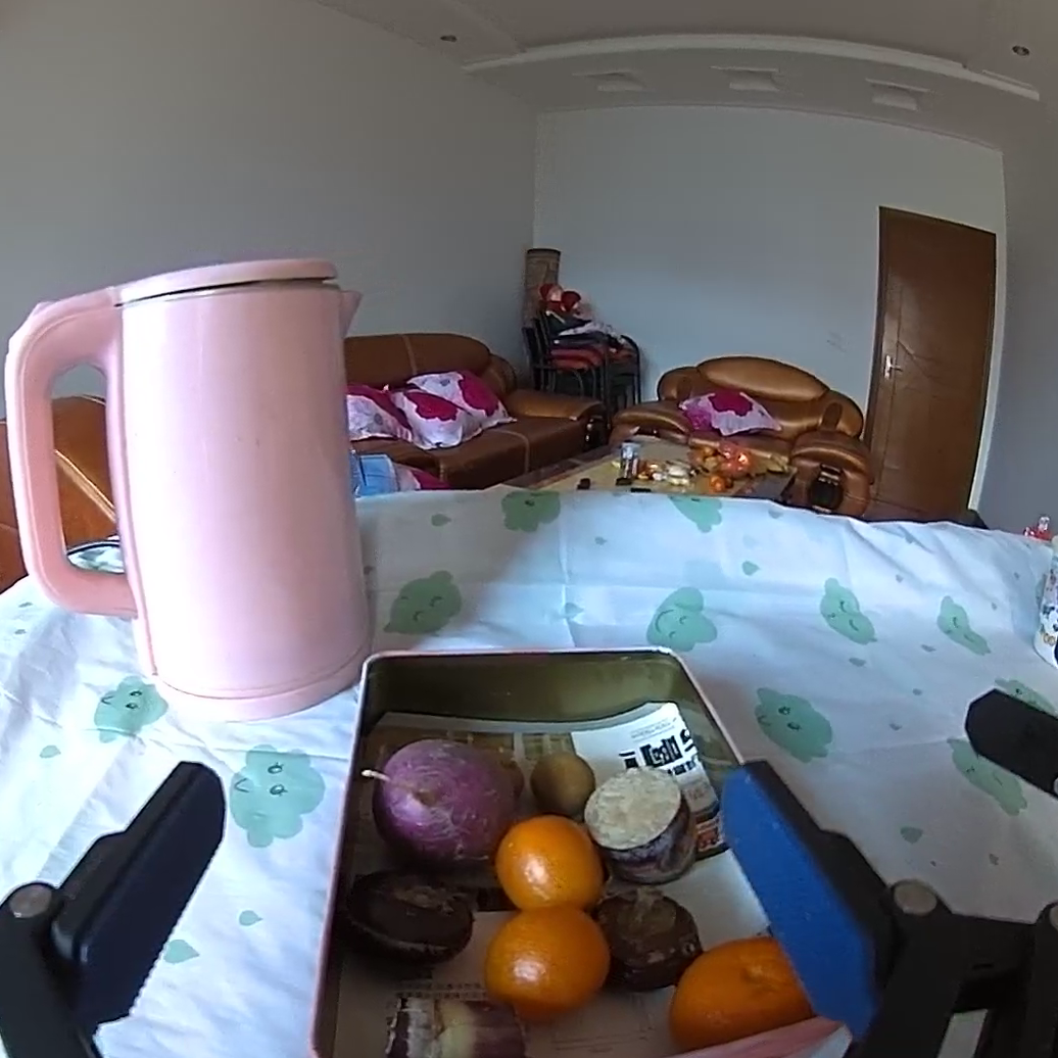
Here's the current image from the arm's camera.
> After the smaller orange fruit at <547, 864> and the tall pink kettle trade places, the tall pink kettle ends up on which side of where it started in the image, right or left?
right
> If one were laid flat on top of the other, which could completely hide the other from above, the purple fruit at <445, 799> or the tall pink kettle?
the tall pink kettle
> If x were measured rightward from the left edge, which of the tall pink kettle and the image centre would have the higher x, the object or the centre?
the centre
> Zoomed in at the bottom of this image and scrolling up, which of the tall pink kettle or the purple fruit at <445, 799> comes into view first?
the purple fruit
> Centered and lined up on top of the tall pink kettle, would the purple fruit at <445, 799> extend past both ends of it?
no
